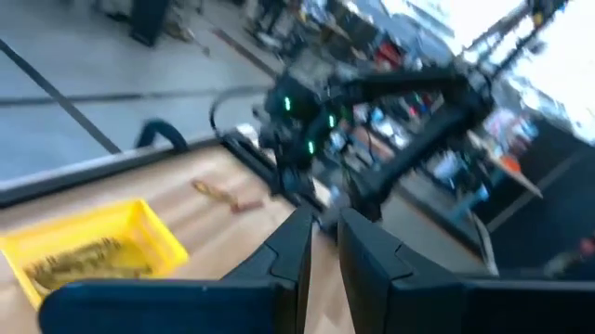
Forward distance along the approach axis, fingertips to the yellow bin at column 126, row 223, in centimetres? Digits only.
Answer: 26.6
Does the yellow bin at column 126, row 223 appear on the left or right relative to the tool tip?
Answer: left
